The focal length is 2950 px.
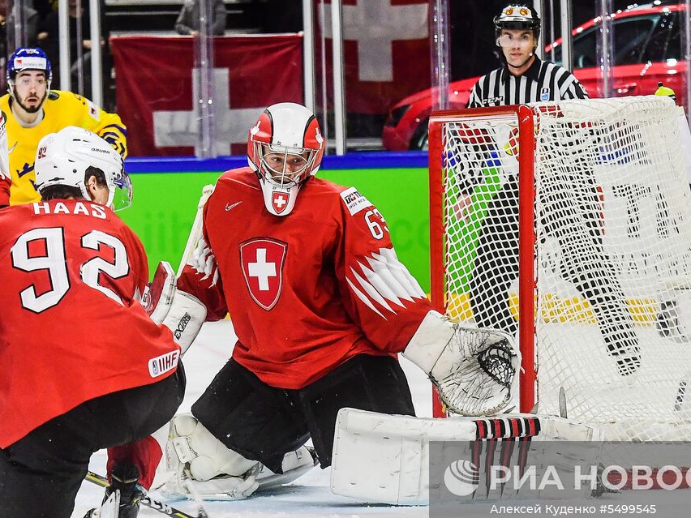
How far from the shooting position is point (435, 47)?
50.4 ft

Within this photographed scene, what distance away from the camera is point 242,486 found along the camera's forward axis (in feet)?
23.1

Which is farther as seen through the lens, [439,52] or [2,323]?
[439,52]

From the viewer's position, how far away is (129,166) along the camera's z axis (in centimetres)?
1491

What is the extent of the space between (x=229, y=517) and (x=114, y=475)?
1.24 metres

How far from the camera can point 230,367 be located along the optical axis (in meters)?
7.07

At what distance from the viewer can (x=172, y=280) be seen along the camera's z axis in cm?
703

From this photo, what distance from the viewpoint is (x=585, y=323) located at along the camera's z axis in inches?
319

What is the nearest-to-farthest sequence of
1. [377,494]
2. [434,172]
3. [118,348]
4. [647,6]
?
[118,348]
[377,494]
[434,172]
[647,6]

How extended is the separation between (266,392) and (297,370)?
0.16 m

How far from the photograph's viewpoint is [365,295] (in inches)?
264

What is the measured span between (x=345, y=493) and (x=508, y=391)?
1.95 ft

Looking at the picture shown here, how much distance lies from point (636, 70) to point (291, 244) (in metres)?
8.60

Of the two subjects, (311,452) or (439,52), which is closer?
(311,452)

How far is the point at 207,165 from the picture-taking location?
15.0 metres

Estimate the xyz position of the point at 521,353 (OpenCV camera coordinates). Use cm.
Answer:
(44, 23, 730)

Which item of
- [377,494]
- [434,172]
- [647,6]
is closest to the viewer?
[377,494]

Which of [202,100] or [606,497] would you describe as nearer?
[606,497]

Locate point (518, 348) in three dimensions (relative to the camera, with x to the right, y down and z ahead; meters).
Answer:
(0.43, 0.23, 7.38)

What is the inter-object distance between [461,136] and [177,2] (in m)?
9.52

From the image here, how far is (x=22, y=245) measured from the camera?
531cm

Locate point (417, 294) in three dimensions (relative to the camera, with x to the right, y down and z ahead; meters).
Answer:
(0.17, 0.08, 6.78)

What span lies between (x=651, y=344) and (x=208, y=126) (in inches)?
296
